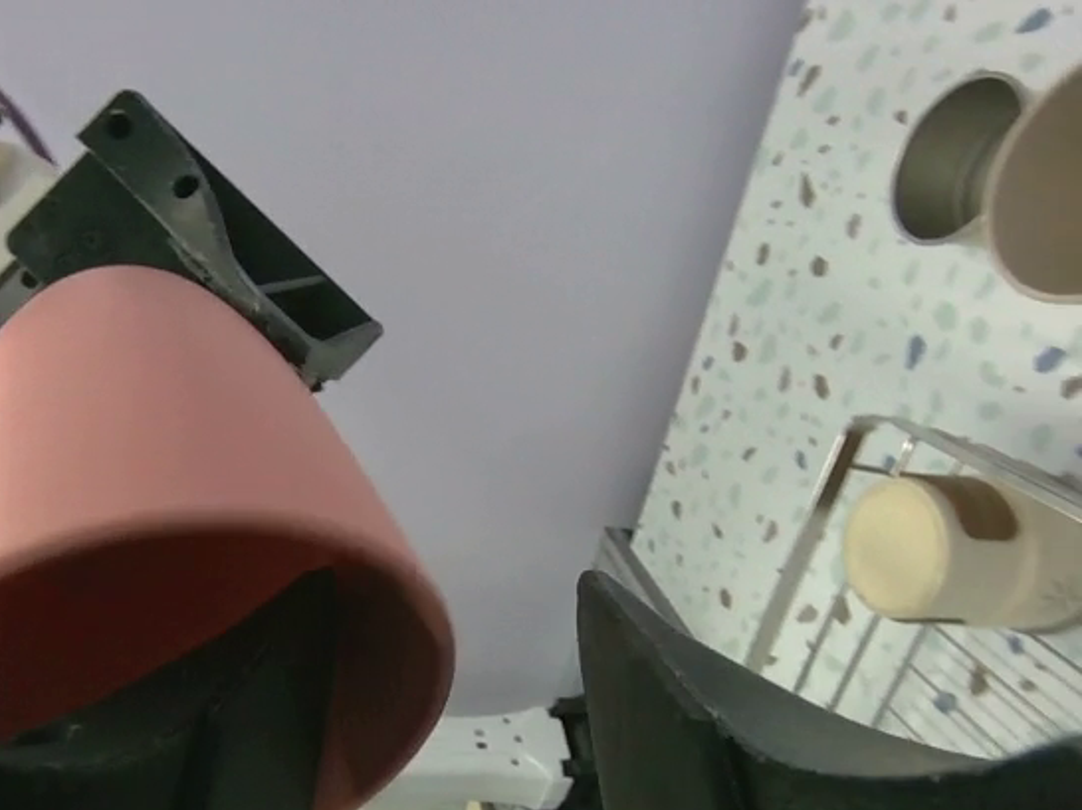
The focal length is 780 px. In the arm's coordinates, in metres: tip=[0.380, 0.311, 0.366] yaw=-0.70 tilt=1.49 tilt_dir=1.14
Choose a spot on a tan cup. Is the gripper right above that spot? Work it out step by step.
Tan cup: pixel (1035, 177)
Going straight down, the gripper lands: right of the image
Offset right in the image ~ -0.013 m
Offset up in the image ~ 0.184 m
Image right, in the arm's axes = (cos(yaw), sin(yaw)) = (cos(-0.70), sin(-0.70)) = (0.765, -0.644)
Image up, in the arm's axes = (-sin(yaw), cos(yaw)) = (0.644, 0.765)
Move = offset right * image right + offset up * image up = -0.013 * (0.765, -0.644) + 0.184 * (0.644, 0.765) = (0.109, 0.149) m
Target = tip + move = (0.380, 0.311) + (0.109, 0.149) = (0.489, 0.460) m
Length of the move = sqrt(0.109**2 + 0.149**2) = 0.185 m
Lined up (within 0.02 m)? 0.185 >= 0.02, so no
